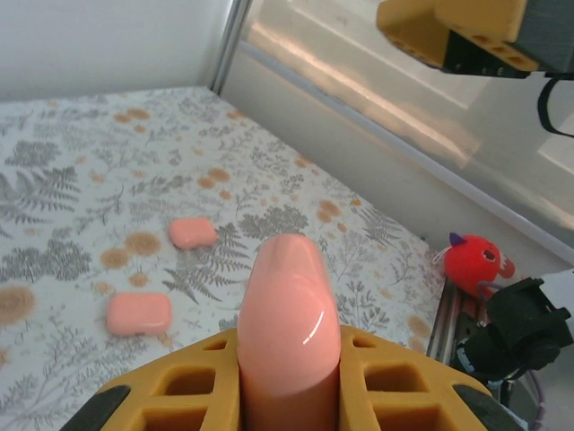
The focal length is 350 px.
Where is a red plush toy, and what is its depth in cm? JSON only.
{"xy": [475, 260], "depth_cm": 60.4}
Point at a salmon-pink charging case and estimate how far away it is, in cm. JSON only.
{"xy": [136, 313], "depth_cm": 33.9}
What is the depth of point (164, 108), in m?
0.712
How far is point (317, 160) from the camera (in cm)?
90.1
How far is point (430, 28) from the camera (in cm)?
24.8
